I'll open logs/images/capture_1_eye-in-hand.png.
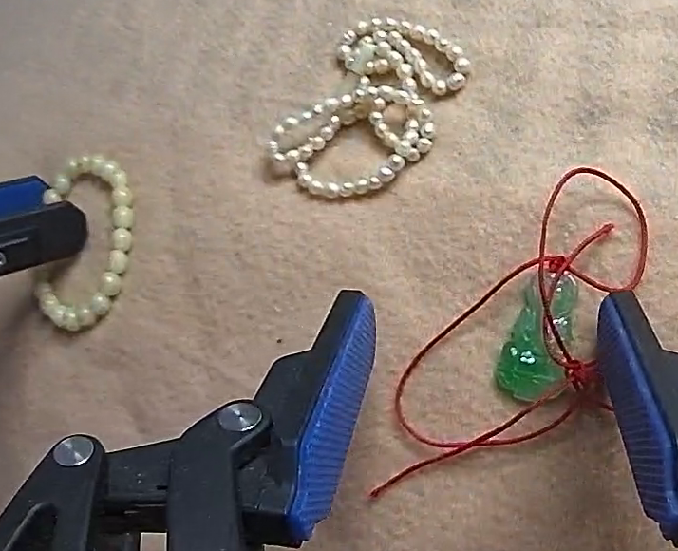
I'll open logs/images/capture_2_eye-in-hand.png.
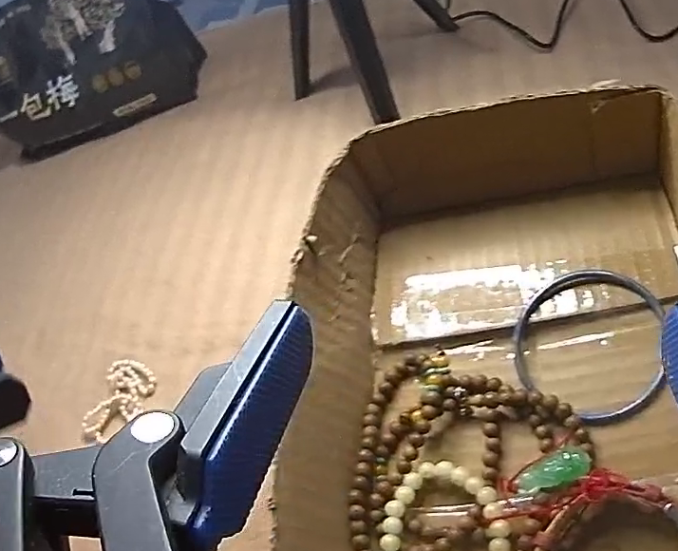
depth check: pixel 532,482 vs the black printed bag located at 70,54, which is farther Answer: the black printed bag located at 70,54
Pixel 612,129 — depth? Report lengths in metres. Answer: Pixel 612,129 sits about 0.250 m away.
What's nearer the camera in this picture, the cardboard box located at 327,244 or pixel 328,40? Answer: The cardboard box located at 327,244 sits closer.
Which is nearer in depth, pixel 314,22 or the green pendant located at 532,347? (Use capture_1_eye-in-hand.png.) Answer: The green pendant located at 532,347.
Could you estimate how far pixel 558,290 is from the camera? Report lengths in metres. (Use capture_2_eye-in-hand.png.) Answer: Around 0.256 m.
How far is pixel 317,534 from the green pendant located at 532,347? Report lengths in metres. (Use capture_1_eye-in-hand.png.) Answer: Close to 0.074 m.
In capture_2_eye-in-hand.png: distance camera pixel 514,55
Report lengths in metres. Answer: 0.367 m from the camera.
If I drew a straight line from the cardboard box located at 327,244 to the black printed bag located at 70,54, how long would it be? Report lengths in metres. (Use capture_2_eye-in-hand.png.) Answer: The distance is about 0.358 m.
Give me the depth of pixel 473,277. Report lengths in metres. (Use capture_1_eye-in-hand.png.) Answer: About 0.139 m from the camera.
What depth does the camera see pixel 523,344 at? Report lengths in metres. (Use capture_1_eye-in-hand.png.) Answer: 0.130 m.
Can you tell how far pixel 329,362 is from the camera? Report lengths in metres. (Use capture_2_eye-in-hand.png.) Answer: That's 0.254 m.
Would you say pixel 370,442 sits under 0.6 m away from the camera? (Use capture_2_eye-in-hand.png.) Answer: Yes
